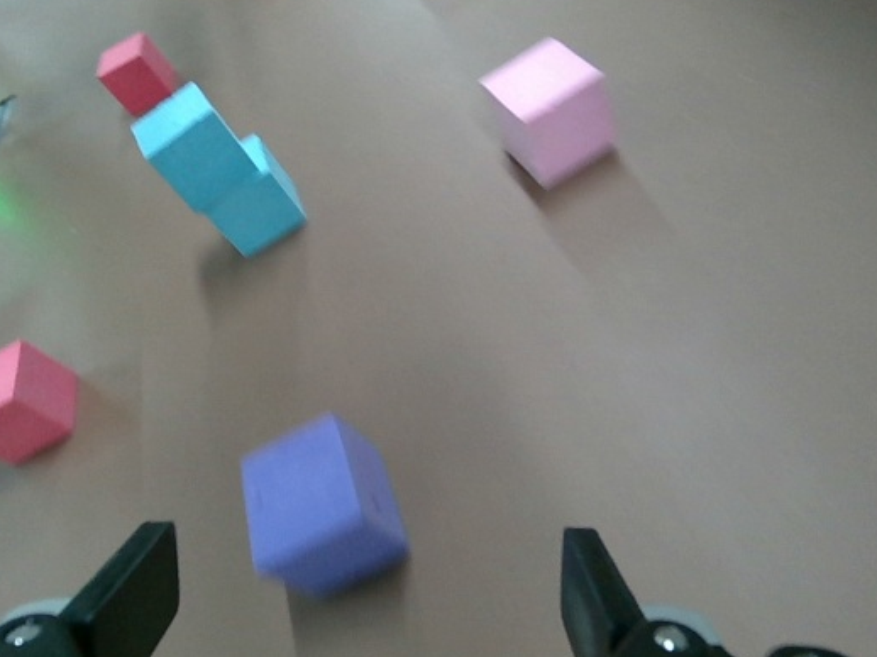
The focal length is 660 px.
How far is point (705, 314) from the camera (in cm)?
36.0
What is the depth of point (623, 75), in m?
0.497
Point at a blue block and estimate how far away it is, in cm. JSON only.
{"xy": [183, 138], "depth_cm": 46.2}
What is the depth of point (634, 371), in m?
0.357
